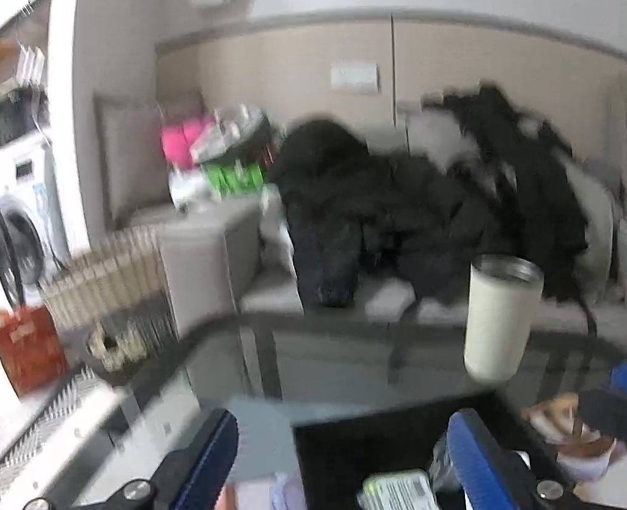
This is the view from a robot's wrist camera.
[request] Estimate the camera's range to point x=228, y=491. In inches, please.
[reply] 10.6
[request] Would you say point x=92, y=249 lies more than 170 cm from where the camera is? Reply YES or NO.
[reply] NO
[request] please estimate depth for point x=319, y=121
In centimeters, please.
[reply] 109.3
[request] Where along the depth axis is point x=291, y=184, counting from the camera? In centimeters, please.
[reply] 109.2
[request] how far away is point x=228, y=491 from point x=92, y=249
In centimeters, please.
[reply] 115.8
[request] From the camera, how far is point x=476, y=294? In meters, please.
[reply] 0.377
